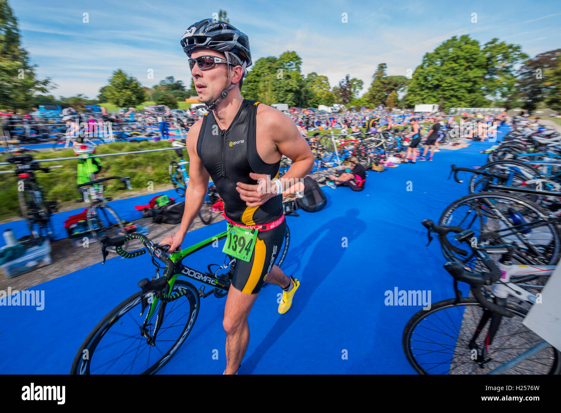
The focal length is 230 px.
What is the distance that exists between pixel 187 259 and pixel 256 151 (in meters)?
3.08

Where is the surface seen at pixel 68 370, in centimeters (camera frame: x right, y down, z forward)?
(-216, 168, 240)

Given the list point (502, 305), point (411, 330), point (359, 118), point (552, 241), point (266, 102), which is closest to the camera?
point (502, 305)

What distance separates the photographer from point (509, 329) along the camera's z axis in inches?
103

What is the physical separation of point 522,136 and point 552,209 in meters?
11.9

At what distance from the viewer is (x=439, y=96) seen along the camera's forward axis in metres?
59.6

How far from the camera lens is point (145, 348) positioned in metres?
2.51

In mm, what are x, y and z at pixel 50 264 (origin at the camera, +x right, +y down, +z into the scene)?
(-3989, 1002, 4070)

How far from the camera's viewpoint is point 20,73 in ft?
31.1

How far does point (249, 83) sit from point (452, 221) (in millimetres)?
64889

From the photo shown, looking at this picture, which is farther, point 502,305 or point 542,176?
point 542,176

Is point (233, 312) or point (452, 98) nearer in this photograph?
point (233, 312)

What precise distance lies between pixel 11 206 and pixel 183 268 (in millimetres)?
7348

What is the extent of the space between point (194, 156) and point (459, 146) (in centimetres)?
2200

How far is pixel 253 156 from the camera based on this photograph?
1.79 meters

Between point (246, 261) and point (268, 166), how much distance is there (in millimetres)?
818

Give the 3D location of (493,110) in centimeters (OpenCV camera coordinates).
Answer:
(4082, -1836, 4503)

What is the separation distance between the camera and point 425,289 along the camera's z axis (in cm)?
343

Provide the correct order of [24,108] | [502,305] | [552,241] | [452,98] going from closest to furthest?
[502,305], [552,241], [24,108], [452,98]

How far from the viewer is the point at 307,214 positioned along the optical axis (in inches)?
248

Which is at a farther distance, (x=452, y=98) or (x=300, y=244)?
(x=452, y=98)

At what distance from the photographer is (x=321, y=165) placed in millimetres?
11594
